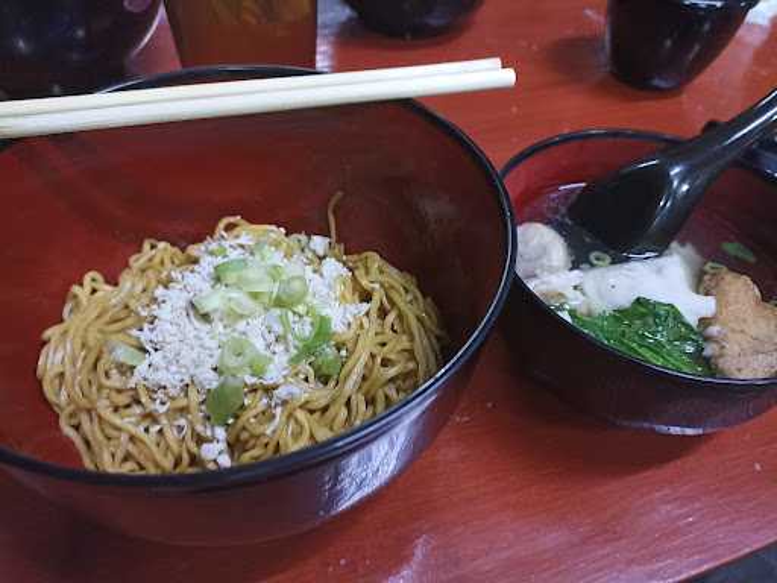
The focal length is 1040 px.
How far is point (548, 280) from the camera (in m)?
0.373
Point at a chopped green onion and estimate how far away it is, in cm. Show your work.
Location: (314, 339)
Edges: (295, 363), (330, 319)
Size in the image = √((330 − 295)² + (363 − 319)²) = 56 px
True size ≈ 1.9 cm
Depth = focal length × true size / size in the image = 1040 × 1.9 / 56 = 35.3 cm
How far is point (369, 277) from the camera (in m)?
0.378
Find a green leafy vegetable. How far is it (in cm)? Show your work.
Location: (650, 334)
Edges: (571, 310), (709, 365)
Size in the image = √((709 − 571)² + (365 − 310)²) = 149 px
True size ≈ 5.1 cm
Depth = focal length × true size / size in the image = 1040 × 5.1 / 149 = 35.6 cm
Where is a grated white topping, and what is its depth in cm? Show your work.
Location: (204, 337)
Edges: (134, 386), (340, 264)
Size in the image = √((340 − 134)² + (386 − 264)²) = 239 px
True size ≈ 8.0 cm
Depth = focal length × true size / size in the image = 1040 × 8.0 / 239 = 34.8 cm
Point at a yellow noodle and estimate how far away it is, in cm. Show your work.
Location: (255, 427)
Edges: (43, 387), (440, 339)
Size in the image = √((440 − 43)² + (387 − 339)²) = 400 px
True size ≈ 13.4 cm
Depth = focal length × true size / size in the image = 1040 × 13.4 / 400 = 34.8 cm
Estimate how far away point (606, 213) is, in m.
0.402
